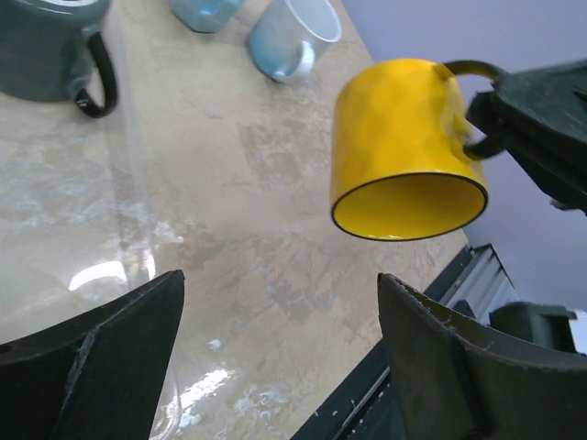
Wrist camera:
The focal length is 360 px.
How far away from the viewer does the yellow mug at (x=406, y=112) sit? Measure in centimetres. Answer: It's 18.6 cm away.
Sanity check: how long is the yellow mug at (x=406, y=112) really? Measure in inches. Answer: Looks like 4.4 in.
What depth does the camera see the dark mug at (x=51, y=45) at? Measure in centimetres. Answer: Somewhere near 23.8 cm.
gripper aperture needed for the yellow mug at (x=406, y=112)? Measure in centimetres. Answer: Close to 7.0 cm.
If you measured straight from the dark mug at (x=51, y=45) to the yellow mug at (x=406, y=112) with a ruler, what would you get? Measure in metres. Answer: It's about 0.237 m.
